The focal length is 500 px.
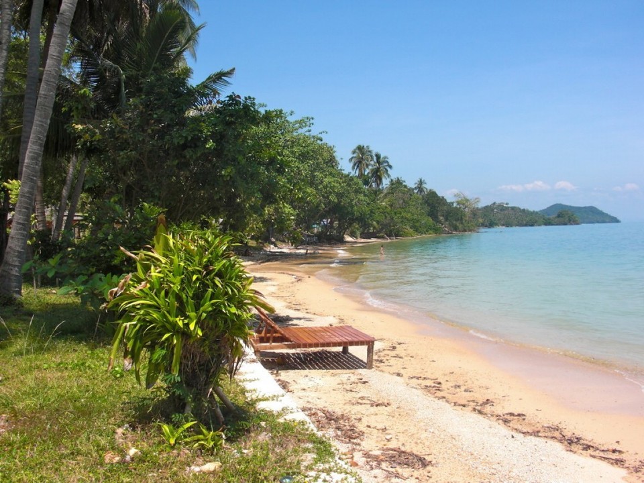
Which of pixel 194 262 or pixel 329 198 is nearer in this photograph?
pixel 194 262

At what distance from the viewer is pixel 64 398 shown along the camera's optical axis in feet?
14.0

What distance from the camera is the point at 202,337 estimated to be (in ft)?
11.7

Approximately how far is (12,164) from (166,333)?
1508cm

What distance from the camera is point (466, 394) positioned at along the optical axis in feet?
24.1

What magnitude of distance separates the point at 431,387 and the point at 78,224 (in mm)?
5965

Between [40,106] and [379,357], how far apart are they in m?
7.11

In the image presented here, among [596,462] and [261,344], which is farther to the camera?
[261,344]

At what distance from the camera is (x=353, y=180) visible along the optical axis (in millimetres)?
47844

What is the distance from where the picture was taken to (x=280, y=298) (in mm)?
16453

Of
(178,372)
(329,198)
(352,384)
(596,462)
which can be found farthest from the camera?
(329,198)

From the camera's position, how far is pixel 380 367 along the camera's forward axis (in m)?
8.44

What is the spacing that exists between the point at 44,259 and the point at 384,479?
6.37 m

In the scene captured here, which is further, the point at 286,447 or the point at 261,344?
the point at 261,344

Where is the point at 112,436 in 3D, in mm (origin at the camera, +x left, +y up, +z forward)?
(1519, -1412, 3588)

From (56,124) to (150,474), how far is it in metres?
10.9

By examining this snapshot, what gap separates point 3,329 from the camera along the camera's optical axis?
21.5 feet

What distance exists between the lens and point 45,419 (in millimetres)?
3814

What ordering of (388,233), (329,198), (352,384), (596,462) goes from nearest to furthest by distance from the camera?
(596,462) < (352,384) < (329,198) < (388,233)

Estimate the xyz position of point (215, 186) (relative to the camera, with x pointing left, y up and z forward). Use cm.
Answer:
(204, 106, 945)

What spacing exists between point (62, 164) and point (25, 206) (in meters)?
12.4

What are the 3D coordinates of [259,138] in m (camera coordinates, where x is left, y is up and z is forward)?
(1.29, 2.14, 10.30)

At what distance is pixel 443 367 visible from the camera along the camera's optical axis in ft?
28.7
